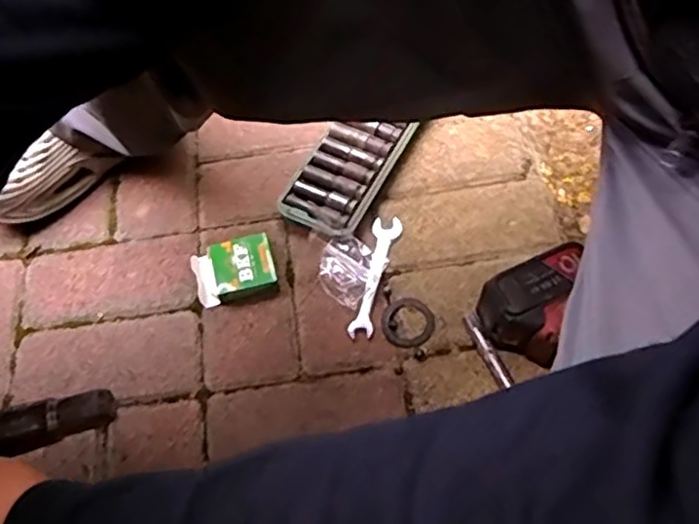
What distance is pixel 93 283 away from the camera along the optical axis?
0.733 metres

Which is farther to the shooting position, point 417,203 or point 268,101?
point 417,203

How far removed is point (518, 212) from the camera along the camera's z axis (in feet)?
2.464

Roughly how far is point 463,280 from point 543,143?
0.225 meters

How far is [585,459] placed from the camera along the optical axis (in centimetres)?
22.1

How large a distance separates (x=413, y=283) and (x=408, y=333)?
0.194 feet

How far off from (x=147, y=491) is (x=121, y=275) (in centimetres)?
50.5

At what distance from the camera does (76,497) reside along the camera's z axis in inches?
10.61

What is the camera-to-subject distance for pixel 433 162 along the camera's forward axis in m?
0.793

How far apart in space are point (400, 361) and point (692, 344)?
44.8 cm

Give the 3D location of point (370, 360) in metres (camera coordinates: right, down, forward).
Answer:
(0.021, 0.101, 0.672)

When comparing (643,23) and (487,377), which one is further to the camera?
(487,377)

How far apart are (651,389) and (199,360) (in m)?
0.527

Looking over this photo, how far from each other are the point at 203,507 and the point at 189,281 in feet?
1.607

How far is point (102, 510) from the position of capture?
0.263 m

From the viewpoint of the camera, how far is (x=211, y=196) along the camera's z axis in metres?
0.788

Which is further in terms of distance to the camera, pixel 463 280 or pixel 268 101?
pixel 463 280

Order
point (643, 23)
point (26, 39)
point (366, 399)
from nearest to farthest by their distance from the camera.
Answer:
point (26, 39)
point (643, 23)
point (366, 399)

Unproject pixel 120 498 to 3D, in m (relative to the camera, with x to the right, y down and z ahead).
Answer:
(-0.093, 0.096, 0.268)

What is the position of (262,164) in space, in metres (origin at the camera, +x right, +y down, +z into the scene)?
(-0.106, -0.119, 0.807)

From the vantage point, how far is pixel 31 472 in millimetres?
276

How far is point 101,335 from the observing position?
70.1 centimetres

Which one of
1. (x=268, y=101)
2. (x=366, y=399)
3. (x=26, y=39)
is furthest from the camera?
(x=366, y=399)
